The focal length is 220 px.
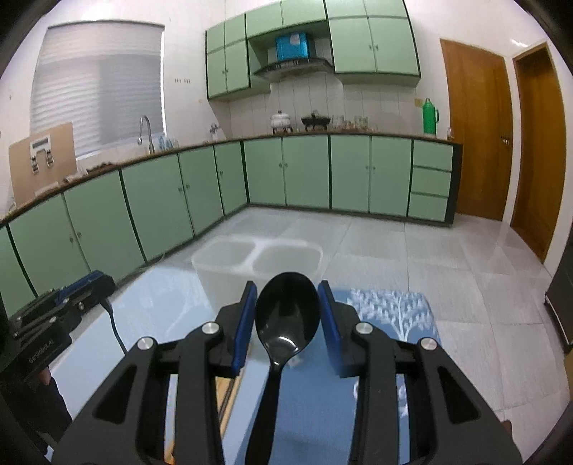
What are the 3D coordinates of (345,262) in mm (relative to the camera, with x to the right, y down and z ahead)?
(361, 176, 1324)

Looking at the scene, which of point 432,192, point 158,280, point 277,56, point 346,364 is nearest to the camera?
point 346,364

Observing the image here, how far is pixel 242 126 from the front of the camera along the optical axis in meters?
2.612

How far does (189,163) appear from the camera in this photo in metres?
1.548

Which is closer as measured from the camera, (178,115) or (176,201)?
(176,201)

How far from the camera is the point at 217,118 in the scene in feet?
7.886

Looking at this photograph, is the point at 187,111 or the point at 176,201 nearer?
the point at 176,201

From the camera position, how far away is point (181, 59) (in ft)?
5.388

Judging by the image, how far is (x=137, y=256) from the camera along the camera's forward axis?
1.260 meters

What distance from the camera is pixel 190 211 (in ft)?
5.378

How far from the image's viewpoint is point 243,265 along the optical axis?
23.3cm

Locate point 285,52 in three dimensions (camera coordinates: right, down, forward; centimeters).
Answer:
(-2.0, -190.0, 170.4)

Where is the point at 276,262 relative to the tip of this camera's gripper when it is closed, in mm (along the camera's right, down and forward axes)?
(-14, -1, 138)

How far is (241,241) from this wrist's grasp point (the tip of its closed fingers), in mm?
169

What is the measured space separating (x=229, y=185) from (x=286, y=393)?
2.055m

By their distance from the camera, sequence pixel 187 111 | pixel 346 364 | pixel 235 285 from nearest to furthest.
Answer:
pixel 346 364 → pixel 235 285 → pixel 187 111

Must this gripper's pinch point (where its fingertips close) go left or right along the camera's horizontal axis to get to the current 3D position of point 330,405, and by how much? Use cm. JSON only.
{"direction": "right", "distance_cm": 4.5}

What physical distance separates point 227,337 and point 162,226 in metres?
1.616

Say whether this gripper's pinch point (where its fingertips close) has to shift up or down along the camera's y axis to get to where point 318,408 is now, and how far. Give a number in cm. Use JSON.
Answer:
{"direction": "down", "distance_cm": 15.1}

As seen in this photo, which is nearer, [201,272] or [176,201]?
[201,272]

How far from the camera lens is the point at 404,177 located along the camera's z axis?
5.313 feet

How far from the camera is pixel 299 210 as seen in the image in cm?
219.9

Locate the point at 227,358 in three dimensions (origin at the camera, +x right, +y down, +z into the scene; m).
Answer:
(-0.021, 0.044, 0.067)

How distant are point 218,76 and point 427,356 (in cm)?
280.4

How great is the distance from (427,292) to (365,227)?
0.865 meters

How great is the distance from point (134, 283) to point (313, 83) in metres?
2.501

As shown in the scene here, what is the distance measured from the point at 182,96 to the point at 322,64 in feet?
4.913
